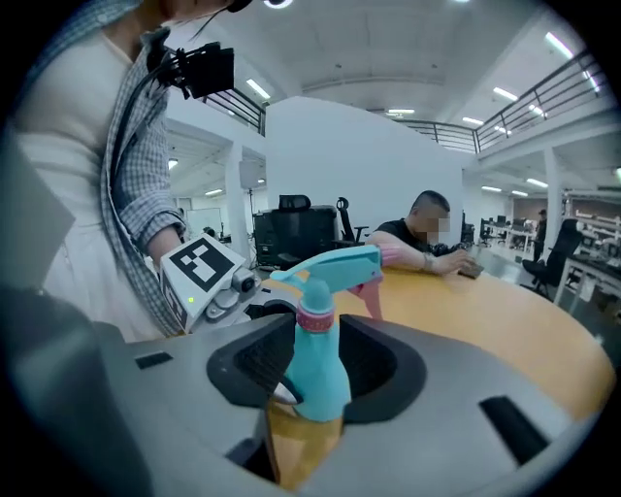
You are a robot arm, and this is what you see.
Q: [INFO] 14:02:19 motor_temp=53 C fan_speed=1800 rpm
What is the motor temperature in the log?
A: 53 C
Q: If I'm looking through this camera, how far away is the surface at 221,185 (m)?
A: 3.72
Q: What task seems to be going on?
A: Picking up a spray bottle
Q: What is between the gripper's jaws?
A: Bottle
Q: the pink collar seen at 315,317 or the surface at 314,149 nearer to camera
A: pink collar seen at 315,317
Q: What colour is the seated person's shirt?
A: Black
